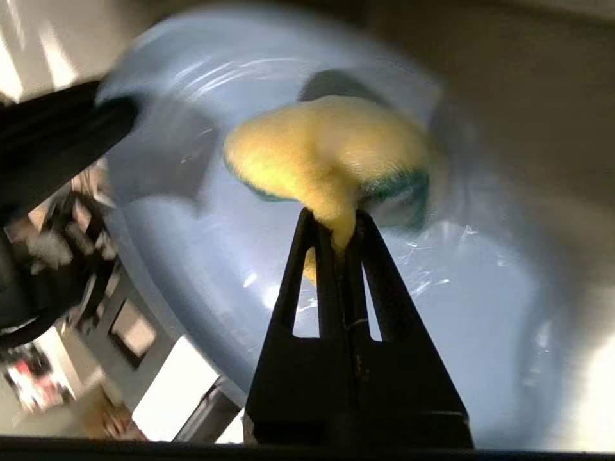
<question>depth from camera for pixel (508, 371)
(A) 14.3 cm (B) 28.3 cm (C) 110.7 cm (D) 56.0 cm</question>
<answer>(A)</answer>
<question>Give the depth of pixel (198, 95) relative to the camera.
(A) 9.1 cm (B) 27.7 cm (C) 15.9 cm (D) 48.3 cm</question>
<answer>(C)</answer>
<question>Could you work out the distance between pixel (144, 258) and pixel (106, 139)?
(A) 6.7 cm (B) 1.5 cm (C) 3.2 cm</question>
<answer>(A)</answer>
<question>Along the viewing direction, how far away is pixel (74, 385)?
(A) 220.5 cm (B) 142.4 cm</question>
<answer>(B)</answer>
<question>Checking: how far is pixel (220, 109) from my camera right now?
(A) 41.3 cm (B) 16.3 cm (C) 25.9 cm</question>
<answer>(B)</answer>
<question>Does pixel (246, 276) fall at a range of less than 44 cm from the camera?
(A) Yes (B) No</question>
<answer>(A)</answer>
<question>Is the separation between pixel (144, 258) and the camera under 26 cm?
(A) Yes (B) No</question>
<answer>(A)</answer>
